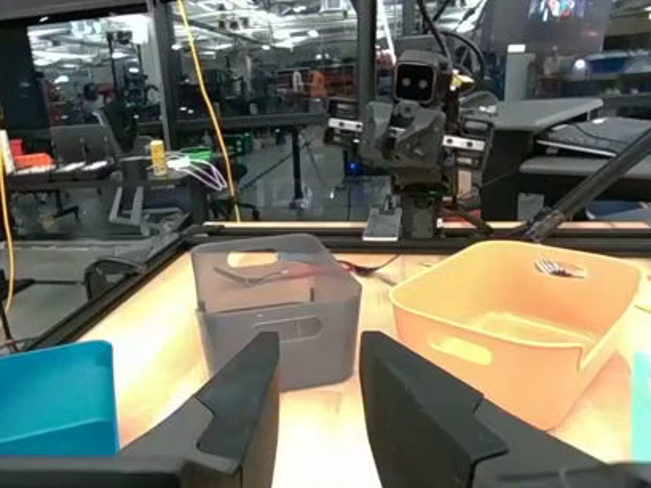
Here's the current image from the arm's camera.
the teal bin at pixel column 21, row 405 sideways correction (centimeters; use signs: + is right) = -20.1
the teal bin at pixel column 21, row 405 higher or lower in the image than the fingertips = lower
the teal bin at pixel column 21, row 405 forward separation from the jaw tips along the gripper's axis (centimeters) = 23.5
